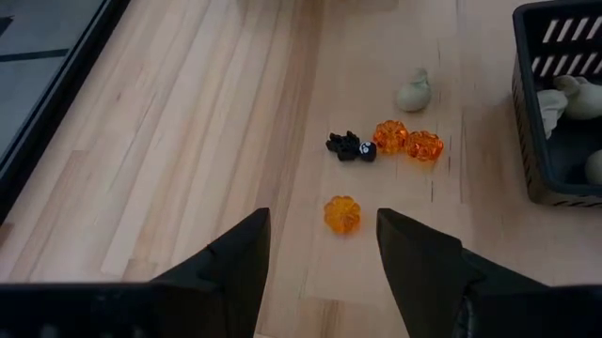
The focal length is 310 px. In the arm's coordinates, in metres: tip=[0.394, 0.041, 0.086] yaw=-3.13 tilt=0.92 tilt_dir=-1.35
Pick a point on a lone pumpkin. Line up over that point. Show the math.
Lone pumpkin: pixel (342, 215)
Spot straight below the gripper: (358, 276)
Error right in the picture ≈ -0.005 m
Error up in the picture ≈ 0.034 m
Picture right, in the arm's axes = (cos(yaw), sin(yaw)) = (cos(-3.13), sin(-3.13)) = (-1.000, -0.012)
Picture up, in the arm's axes = (-sin(yaw), cos(yaw)) = (0.012, -1.000)
Move = error right × picture right + error up × picture up = -0.005 × (-1.000, -0.012) + 0.034 × (0.012, -1.000) = (0.005, -0.034) m
Target = tip + move = (0.394, 0.041) + (0.005, -0.034) = (0.399, 0.007) m
Distance to move = √(0.005² + (-0.034)²) = 0.034 m
Lined up to begin with (within 0.02 m)? 0.034 ≥ 0.02, so no
